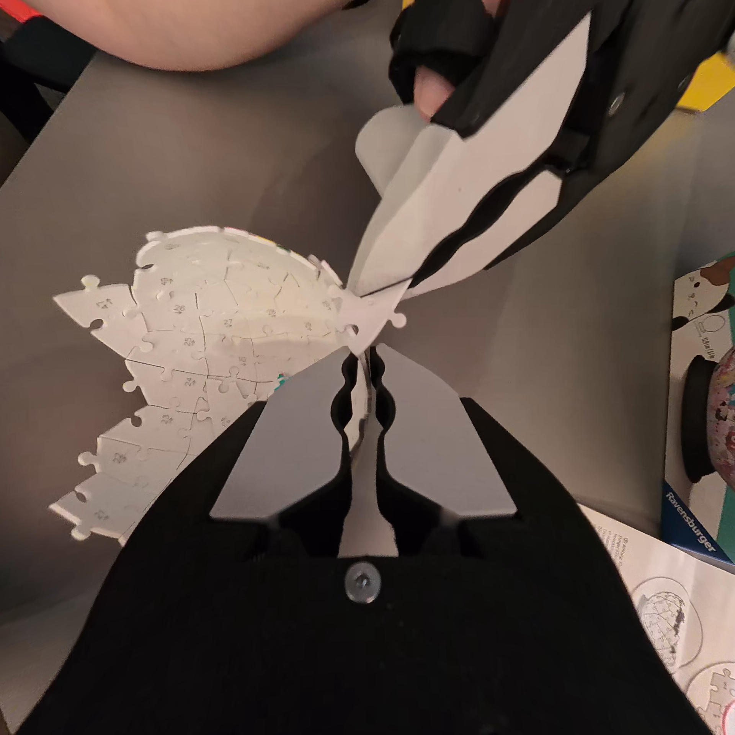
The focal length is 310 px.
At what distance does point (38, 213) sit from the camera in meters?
0.219

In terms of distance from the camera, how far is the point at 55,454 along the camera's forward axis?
185 mm

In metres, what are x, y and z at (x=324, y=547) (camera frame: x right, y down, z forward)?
(-0.025, 0.104, 0.178)

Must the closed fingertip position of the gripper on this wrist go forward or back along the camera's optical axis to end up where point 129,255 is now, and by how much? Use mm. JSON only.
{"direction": "forward", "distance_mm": 72}

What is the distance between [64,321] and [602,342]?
1.221 ft

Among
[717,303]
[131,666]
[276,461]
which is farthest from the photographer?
[717,303]

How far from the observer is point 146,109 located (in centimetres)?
24.5

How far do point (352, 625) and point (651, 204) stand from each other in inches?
14.26

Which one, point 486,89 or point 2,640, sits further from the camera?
point 2,640

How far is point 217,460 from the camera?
7.6cm

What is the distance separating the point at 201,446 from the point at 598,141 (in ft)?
0.692

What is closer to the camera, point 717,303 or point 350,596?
point 350,596

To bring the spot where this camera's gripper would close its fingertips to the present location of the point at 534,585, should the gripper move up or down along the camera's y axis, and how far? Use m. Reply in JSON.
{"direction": "down", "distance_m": 0.042}

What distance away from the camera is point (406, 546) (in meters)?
0.182

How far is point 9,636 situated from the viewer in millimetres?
163

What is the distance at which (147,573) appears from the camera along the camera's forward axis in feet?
0.180

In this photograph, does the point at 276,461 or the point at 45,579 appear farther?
the point at 45,579

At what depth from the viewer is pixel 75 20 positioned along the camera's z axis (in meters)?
0.215

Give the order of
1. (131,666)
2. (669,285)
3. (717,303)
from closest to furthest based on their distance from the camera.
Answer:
(131,666), (717,303), (669,285)

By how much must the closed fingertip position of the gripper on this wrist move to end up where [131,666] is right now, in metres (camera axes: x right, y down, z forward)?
(-0.031, 0.047, -0.103)

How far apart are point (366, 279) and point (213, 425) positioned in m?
0.113

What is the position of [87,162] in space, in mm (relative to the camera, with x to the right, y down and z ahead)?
(-210, -154, 231)

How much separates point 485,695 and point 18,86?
77.7cm

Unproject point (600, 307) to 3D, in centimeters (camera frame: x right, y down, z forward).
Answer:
(17.5, -4.5, 23.2)

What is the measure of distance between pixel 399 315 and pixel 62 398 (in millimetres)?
219

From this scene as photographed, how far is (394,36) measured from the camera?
5.51 inches

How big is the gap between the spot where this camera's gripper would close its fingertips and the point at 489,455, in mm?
80
